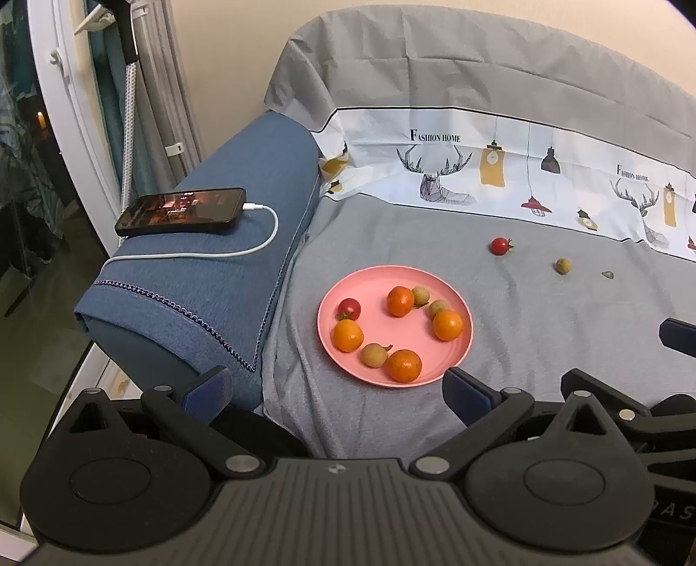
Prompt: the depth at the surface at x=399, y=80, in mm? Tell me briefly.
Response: Roughly 622 millimeters from the viewpoint.

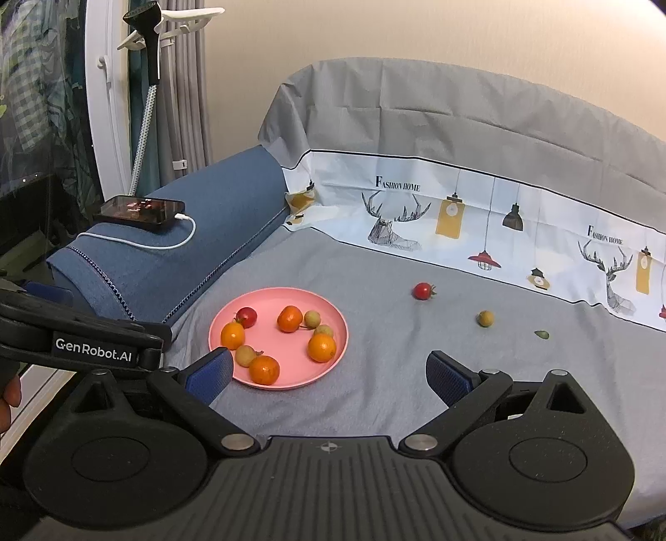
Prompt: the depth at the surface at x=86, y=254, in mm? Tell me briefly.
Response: Roughly 329 millimeters from the viewpoint.

